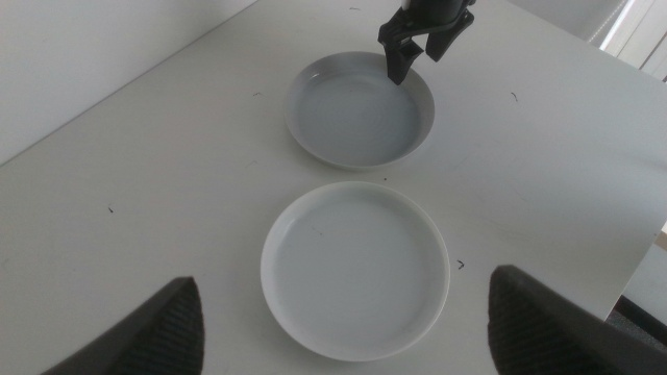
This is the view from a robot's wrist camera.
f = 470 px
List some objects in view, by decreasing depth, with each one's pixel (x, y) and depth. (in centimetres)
white plate: [344, 109], 63.4 cm
white plate: [350, 271], 48.9 cm

